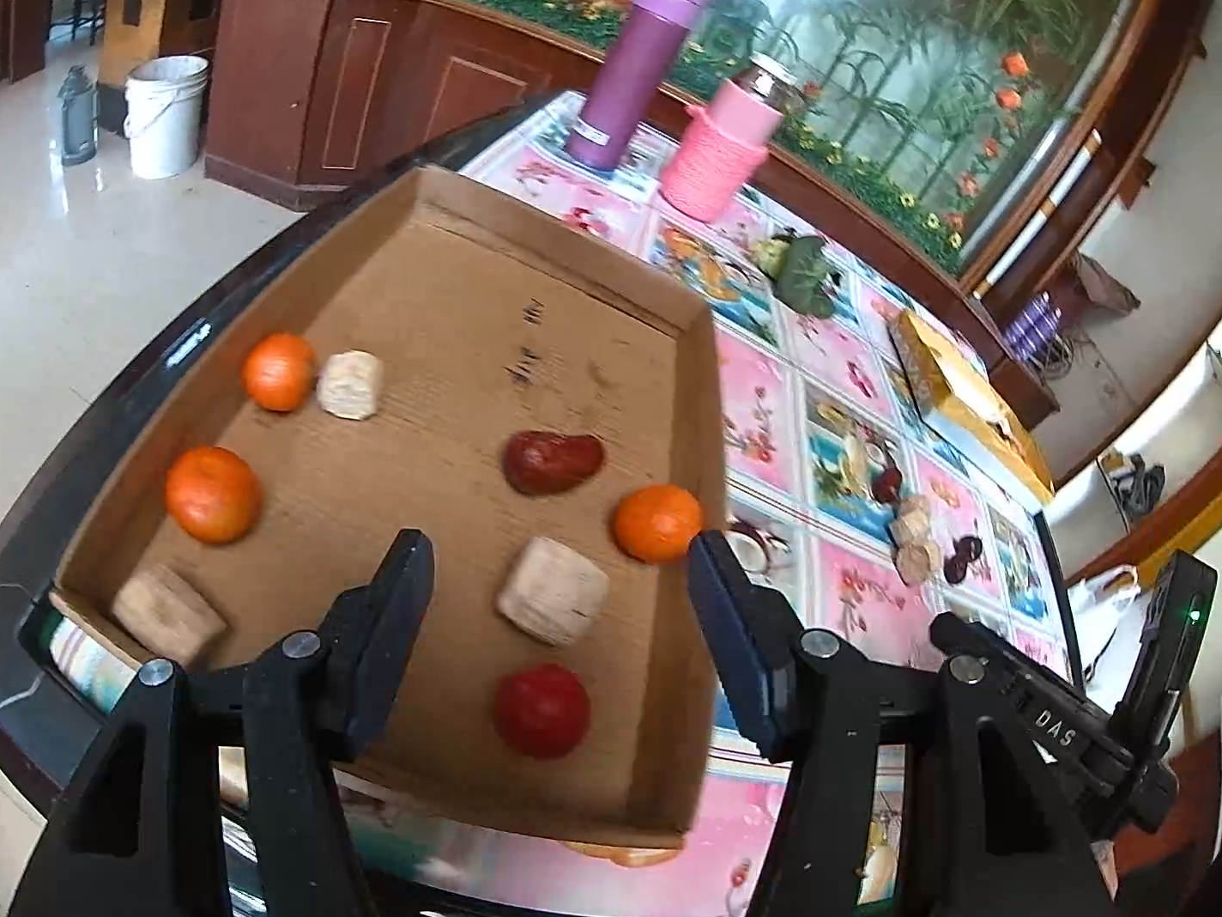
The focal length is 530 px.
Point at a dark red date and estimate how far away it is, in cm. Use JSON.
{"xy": [552, 461], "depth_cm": 20.9}
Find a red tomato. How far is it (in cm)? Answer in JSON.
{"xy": [541, 709], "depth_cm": 14.2}
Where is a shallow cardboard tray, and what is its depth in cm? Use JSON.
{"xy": [470, 235], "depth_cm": 32.3}
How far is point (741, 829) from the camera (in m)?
0.15
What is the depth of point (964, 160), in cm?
111.3
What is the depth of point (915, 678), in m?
0.06
